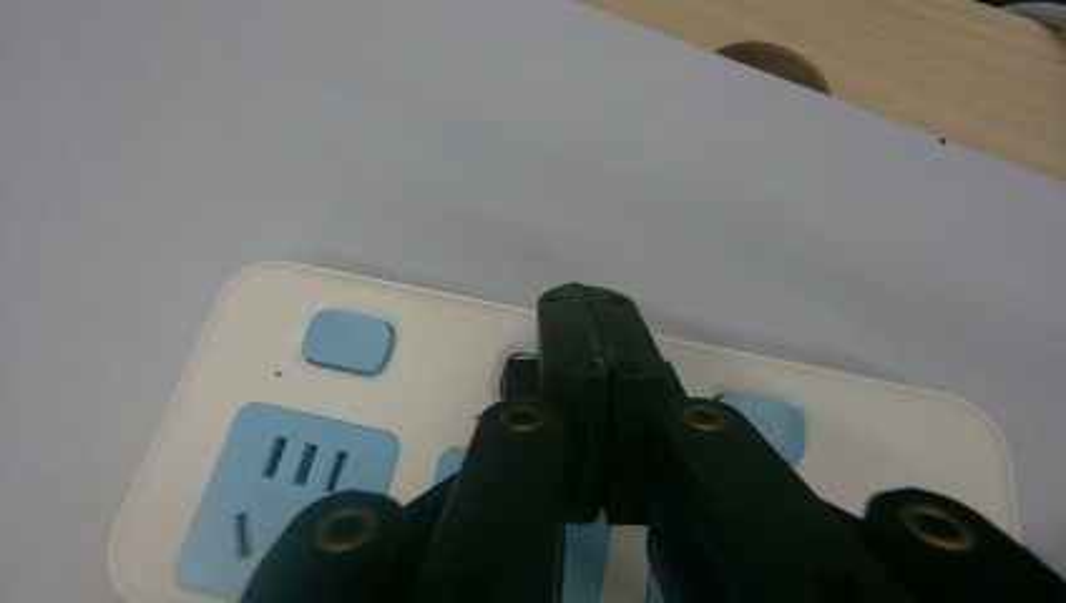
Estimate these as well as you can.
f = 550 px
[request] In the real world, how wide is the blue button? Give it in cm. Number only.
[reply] 1.2
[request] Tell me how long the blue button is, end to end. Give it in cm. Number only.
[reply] 1.9
